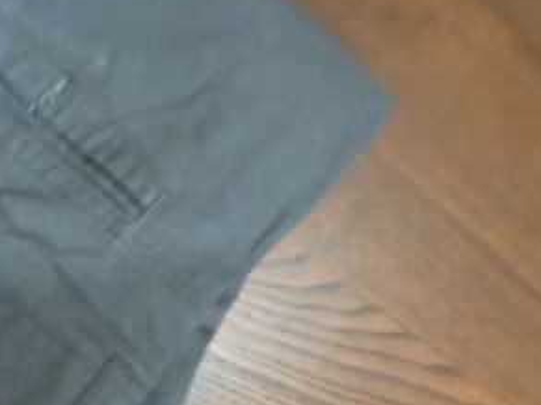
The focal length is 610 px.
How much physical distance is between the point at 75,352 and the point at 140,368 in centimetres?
2.7

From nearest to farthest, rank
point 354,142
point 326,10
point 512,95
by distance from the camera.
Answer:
point 354,142, point 326,10, point 512,95

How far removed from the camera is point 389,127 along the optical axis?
0.415m

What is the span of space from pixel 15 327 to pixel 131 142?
0.297 feet

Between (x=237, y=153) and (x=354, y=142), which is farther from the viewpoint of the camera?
(x=354, y=142)

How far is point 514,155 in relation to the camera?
0.458 meters

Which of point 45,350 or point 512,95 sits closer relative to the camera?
point 45,350

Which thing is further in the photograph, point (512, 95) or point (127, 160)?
point (512, 95)

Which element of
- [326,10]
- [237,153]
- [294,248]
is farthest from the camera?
[326,10]

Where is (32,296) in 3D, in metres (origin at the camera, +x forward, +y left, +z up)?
(0.247, 0.095, -0.038)

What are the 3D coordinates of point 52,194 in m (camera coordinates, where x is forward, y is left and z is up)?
(0.260, 0.091, 0.003)

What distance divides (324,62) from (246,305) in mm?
146

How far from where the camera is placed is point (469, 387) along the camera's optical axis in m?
0.414

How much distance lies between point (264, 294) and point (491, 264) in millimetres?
183

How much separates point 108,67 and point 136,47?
0.015 meters

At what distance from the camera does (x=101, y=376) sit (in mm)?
248

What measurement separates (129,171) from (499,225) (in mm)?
292

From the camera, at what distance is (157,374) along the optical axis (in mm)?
260

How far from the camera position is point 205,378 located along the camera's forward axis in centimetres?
34.2

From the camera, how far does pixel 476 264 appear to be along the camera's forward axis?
43.0 centimetres

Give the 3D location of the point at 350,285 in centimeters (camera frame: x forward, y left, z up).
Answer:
(38.7, -5.2, -5.4)

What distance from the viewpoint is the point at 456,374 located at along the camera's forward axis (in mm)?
411

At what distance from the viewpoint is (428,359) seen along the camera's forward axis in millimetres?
403
